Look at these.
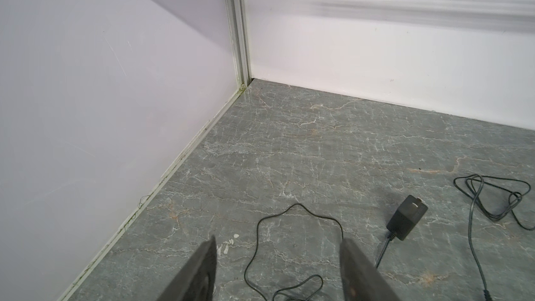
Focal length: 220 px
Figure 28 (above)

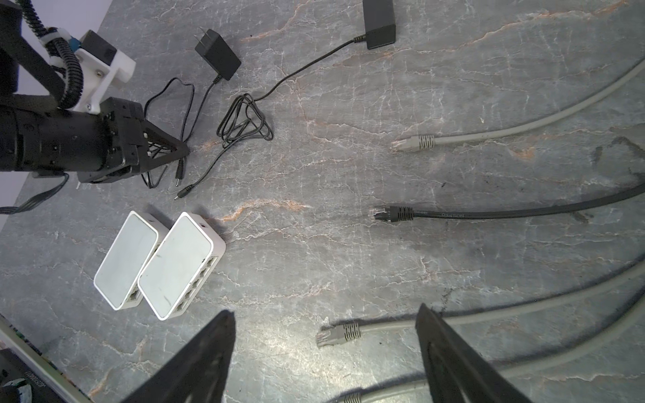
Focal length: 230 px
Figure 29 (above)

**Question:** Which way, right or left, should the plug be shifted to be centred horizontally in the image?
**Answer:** right

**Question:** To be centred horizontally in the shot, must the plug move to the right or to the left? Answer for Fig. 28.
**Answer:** left

